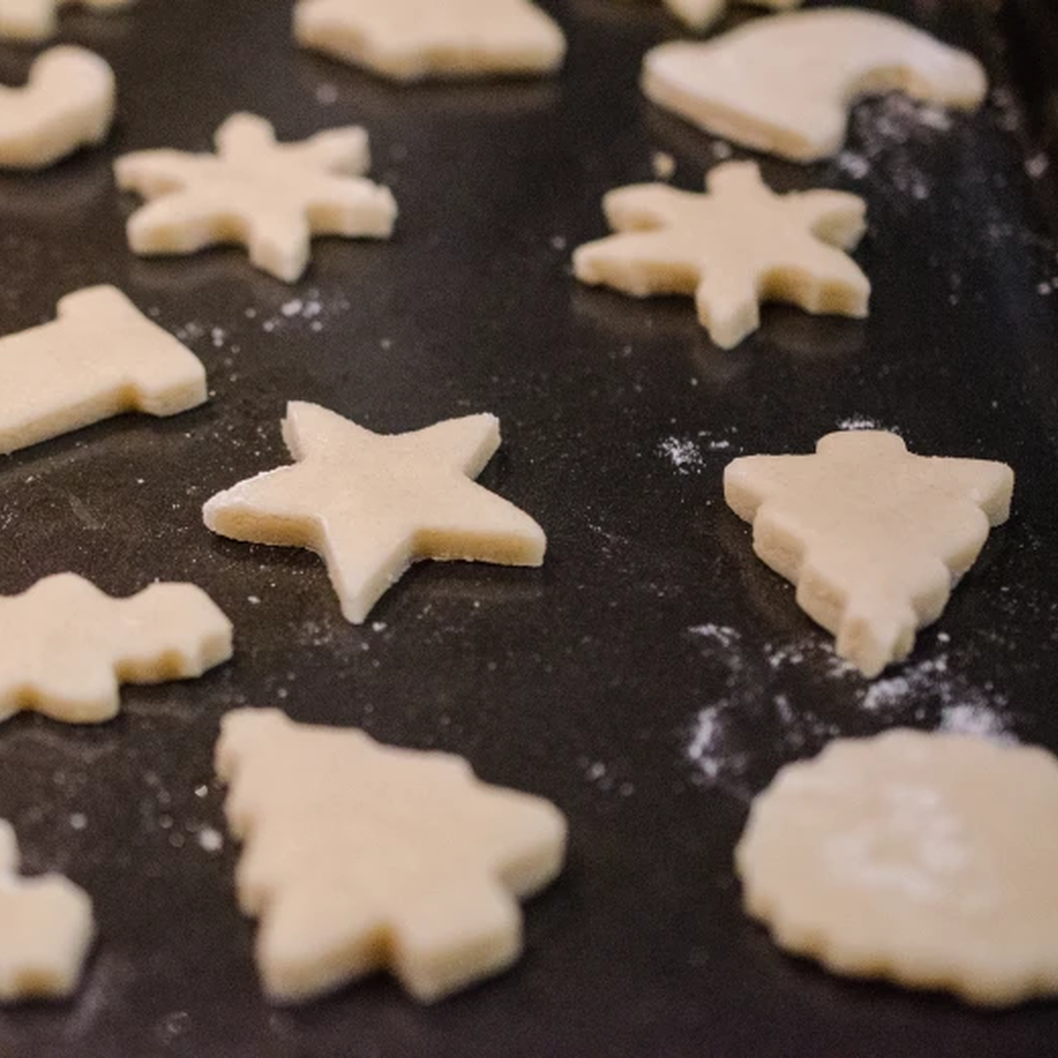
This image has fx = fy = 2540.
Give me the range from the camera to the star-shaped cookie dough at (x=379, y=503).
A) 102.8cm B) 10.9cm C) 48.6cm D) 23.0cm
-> C)
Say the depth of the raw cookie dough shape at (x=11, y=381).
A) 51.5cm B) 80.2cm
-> A)
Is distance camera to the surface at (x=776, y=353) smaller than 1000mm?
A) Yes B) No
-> A)
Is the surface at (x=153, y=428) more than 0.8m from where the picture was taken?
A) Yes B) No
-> B)
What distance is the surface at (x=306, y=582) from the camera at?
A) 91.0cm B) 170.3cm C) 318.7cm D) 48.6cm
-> D)
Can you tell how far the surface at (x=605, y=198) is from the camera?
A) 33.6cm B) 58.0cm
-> B)
